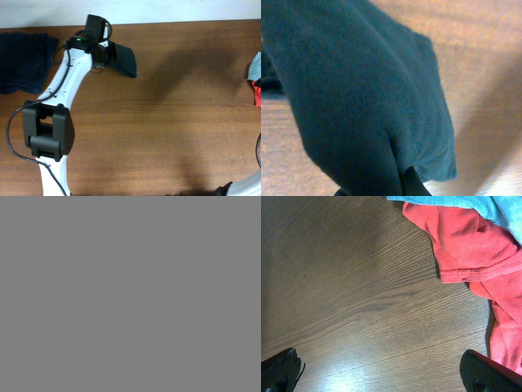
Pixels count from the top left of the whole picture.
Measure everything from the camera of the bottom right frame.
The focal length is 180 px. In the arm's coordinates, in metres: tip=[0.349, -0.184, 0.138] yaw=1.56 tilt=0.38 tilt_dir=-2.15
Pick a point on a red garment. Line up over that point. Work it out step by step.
Red garment: pixel (479, 250)
Where the gripper would land: (416, 296)
Gap right in the image ≈ 0.062 m
Gap up in the image ≈ 0.059 m
Image right, in the arm's axes = (cos(yaw), sin(yaw)) = (cos(1.56), sin(1.56)) = (0.011, 1.000)
Image up, in the arm's axes = (-sin(yaw), cos(yaw)) = (-1.000, 0.011)
Move = gap right × image right + gap up × image up = 0.062 × (0.011, 1.000) + 0.059 × (-1.000, 0.011) = (-0.058, 0.063) m
New position = tip + move = (0.349, -0.184) + (-0.058, 0.063) = (0.291, -0.121) m
Distance to move = √((-0.058)² + 0.063²) = 0.086 m
Lined up to begin with (within 0.02 m)? 0.086 ≥ 0.02, so no
